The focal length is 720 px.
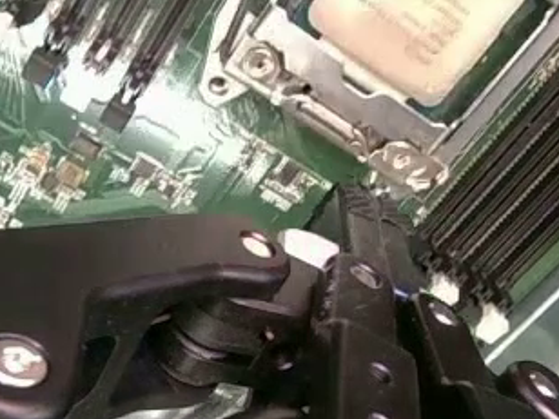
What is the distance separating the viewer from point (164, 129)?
0.20 m

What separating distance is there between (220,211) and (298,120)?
0.122 feet

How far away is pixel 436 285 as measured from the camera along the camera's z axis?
0.677 feet

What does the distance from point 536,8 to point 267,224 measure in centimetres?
9.3

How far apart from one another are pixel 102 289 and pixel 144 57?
114mm

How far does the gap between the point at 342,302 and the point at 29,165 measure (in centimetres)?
12.7

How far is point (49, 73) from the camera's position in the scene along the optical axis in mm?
174

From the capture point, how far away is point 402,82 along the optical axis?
18.7 cm

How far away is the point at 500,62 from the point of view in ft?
0.62

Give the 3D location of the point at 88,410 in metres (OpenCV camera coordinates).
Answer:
(-0.025, 0.026, 0.093)

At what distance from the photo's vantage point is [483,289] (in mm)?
213

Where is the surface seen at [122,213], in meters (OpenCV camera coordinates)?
(-0.046, 0.001, 0.213)

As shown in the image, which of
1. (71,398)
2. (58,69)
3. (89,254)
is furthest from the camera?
(58,69)

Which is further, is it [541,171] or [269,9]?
[541,171]

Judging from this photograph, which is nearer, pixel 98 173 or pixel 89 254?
pixel 89 254

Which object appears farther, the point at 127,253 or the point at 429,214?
the point at 429,214

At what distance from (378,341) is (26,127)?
0.449ft

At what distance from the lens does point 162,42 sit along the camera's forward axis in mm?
188

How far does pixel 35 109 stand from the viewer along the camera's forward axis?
198 mm

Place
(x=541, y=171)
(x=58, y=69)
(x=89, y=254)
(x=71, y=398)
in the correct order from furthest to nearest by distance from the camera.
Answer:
(x=541, y=171) → (x=58, y=69) → (x=89, y=254) → (x=71, y=398)

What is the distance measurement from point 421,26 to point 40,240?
121 mm

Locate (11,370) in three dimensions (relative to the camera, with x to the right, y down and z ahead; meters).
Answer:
(-0.025, 0.015, 0.068)

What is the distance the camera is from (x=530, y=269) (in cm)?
22.1
